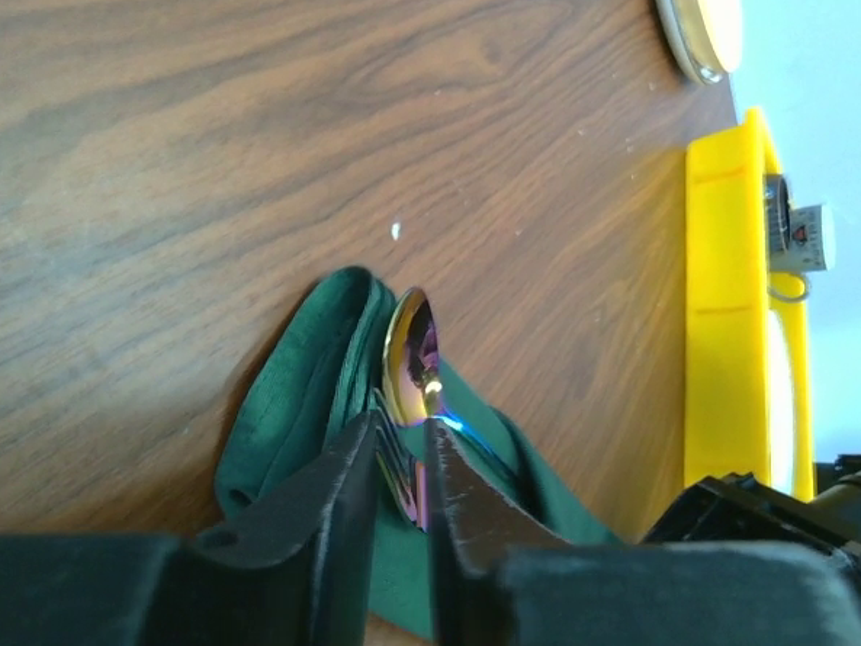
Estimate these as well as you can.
Is the cloth located at (321,373) within 5 centimeters of the gripper's fingertips by straight-line distance? Return JSON.

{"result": true}

So if the iridescent spoon located at (411,383) were to go to where the cloth located at (321,373) is, what's that move in the camera's left/right, up/down and forward/back? Measure in centimetres. Positive means right and down and forward. Return JSON.

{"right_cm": -3, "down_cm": 0, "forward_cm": 0}

